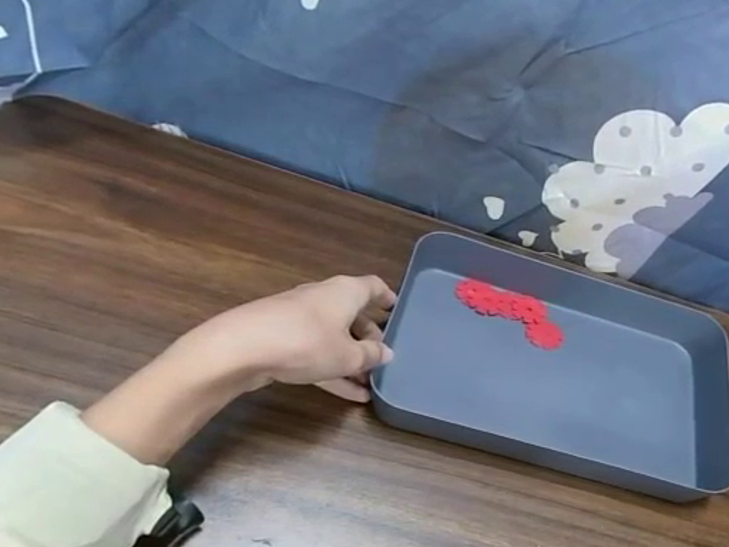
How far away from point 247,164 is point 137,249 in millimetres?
139

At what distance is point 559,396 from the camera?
48.0cm

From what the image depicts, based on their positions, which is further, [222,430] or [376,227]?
[376,227]

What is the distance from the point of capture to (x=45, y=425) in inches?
12.61

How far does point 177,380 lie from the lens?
32.8cm

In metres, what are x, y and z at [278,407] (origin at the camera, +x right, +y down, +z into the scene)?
(-0.057, 0.100, 0.460)

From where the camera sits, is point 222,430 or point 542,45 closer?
point 222,430

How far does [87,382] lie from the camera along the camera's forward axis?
1.478ft

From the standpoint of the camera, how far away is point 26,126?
61.5 cm

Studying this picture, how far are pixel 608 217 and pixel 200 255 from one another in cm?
32.6

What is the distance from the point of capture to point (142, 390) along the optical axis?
0.33 m

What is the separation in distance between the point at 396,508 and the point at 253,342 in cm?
16.3

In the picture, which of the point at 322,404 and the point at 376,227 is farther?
the point at 376,227

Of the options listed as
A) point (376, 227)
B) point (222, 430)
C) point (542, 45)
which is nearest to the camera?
point (222, 430)

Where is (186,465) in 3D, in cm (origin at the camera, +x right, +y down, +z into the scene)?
(-10.9, 13.1, 42.5)

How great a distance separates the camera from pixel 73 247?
0.53 metres

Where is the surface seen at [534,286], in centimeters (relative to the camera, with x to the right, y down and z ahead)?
(14.5, 1.1, 57.0)

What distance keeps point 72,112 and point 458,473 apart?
1.515ft

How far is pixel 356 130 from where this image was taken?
58.3 cm

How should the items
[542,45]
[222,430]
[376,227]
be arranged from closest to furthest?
[222,430], [542,45], [376,227]

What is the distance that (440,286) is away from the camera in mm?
554

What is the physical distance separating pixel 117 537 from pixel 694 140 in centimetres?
45.5

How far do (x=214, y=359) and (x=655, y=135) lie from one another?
0.36 metres
